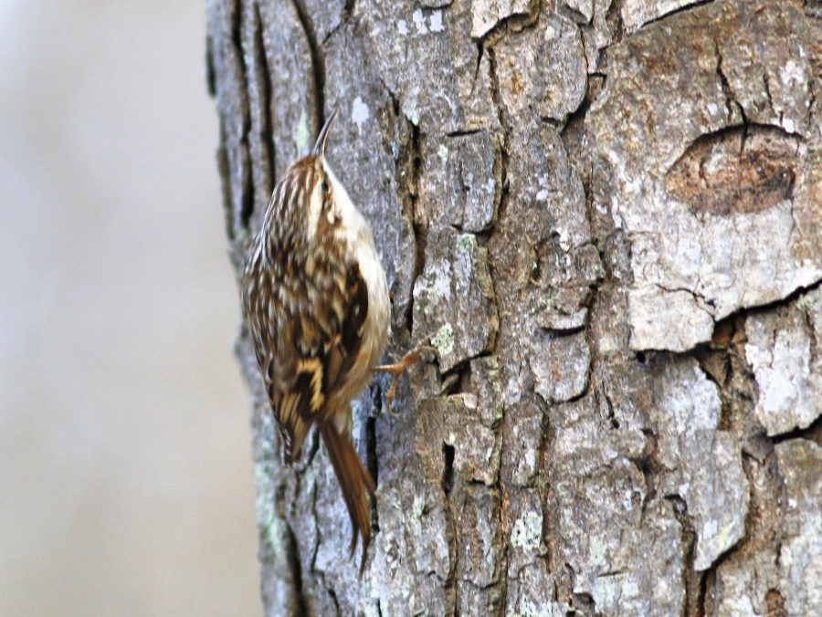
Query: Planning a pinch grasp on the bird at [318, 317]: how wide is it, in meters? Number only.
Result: 0.036
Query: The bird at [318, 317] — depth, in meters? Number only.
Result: 0.342
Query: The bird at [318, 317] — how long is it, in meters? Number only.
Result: 0.120
